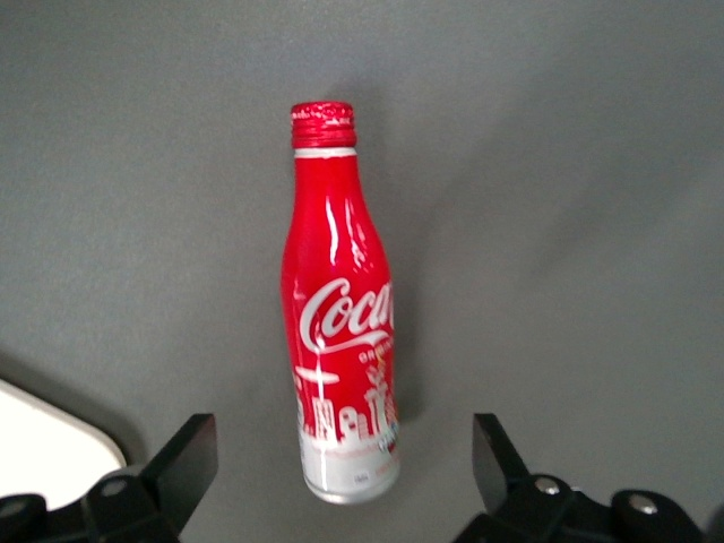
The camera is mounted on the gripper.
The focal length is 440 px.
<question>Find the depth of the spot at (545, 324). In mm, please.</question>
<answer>239 mm</answer>
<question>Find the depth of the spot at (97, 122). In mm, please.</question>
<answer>191 mm</answer>
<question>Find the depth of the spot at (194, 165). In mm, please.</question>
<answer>201 mm</answer>
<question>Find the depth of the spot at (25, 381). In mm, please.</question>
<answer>219 mm</answer>
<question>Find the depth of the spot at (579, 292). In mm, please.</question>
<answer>236 mm</answer>
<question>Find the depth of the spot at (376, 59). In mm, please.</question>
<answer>196 mm</answer>
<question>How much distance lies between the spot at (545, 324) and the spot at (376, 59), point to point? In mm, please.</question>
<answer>162 mm</answer>
